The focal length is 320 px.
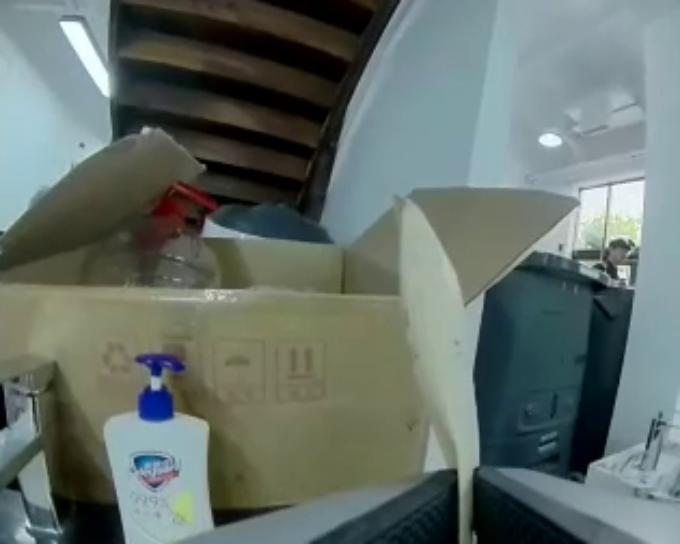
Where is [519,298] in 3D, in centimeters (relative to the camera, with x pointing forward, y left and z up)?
(82.0, -49.9, -6.9)

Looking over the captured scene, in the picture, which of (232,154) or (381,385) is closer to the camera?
(381,385)

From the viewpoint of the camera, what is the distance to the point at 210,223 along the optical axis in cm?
126.4

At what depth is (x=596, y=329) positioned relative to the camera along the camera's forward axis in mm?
1066

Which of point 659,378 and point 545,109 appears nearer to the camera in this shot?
point 659,378

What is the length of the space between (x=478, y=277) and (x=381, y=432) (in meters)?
0.234

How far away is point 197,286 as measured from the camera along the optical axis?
614 millimetres

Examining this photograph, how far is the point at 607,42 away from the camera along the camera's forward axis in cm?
298.7

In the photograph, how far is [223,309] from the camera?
31.3cm

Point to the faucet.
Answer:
(9,454)

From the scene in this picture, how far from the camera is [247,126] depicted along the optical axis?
185.8cm

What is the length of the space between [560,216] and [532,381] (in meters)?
0.644

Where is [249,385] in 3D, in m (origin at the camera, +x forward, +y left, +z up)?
(0.327, 0.095, -0.110)

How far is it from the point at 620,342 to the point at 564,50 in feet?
16.011

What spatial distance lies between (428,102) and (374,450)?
0.994 m

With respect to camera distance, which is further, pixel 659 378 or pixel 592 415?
pixel 592 415

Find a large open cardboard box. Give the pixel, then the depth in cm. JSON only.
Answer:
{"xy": [273, 363], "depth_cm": 32.8}

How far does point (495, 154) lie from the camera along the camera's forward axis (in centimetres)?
68.4

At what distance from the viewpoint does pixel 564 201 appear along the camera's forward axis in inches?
15.75
